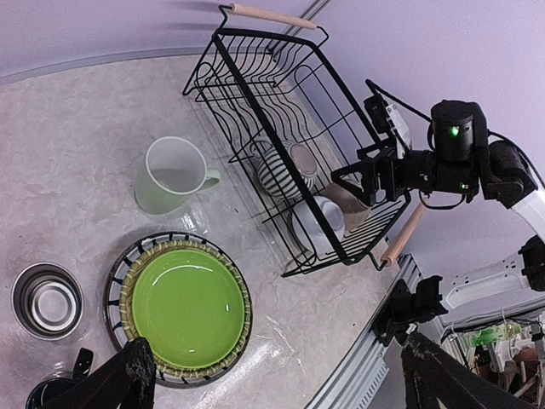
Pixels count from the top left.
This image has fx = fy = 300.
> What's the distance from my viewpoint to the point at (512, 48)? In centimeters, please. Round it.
Close to 45 cm.
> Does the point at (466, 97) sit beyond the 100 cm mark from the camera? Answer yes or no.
no
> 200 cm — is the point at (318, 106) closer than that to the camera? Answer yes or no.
yes
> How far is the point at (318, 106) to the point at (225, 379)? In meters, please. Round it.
About 0.70 m apart.
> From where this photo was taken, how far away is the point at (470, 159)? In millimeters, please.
319 mm, roughly.
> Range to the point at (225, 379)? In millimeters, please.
377 mm or so.
